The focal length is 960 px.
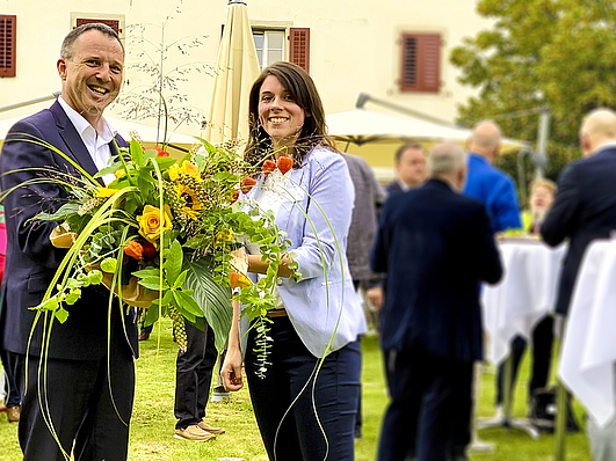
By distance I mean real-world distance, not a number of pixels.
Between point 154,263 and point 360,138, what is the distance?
1.41 m

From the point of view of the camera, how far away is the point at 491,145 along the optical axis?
19.8ft

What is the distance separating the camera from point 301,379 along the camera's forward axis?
2.06 metres

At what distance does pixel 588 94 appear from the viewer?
687 inches

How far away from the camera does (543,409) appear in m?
6.75

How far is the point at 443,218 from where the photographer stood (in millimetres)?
4573

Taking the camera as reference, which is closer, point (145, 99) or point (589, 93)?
point (145, 99)

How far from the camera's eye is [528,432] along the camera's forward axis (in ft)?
21.4

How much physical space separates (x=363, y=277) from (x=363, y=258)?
17 cm

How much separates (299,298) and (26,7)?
0.82 m

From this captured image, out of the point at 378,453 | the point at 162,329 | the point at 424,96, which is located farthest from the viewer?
the point at 424,96

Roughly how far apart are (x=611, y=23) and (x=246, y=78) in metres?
18.1

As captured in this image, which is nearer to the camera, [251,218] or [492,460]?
[251,218]

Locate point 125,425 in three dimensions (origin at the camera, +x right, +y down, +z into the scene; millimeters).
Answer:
(-358, 384, 1879)

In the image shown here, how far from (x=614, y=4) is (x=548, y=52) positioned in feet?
7.67

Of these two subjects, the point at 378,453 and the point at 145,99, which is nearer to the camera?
the point at 145,99

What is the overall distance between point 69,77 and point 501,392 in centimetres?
561

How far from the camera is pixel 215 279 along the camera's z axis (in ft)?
5.61

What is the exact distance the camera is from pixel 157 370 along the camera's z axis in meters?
1.84

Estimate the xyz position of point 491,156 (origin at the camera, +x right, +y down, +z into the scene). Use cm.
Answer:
(115, -46, 608)

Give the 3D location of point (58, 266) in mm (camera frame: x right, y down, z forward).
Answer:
(-476, 70, 1823)

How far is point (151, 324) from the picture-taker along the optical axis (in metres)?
1.72

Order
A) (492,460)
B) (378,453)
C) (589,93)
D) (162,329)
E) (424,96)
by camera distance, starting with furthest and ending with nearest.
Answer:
(424,96)
(589,93)
(492,460)
(378,453)
(162,329)
